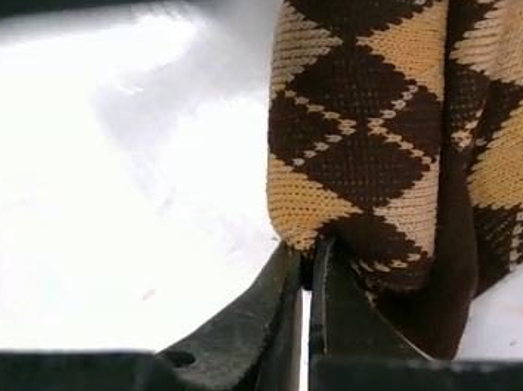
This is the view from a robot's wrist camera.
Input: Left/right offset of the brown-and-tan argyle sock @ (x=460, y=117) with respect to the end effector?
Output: right by 3.6 cm
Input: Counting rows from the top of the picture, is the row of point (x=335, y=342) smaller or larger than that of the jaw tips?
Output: larger
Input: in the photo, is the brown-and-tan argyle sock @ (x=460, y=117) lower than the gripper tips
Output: no
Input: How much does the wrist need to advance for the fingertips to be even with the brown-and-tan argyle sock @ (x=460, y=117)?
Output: 2.0 cm
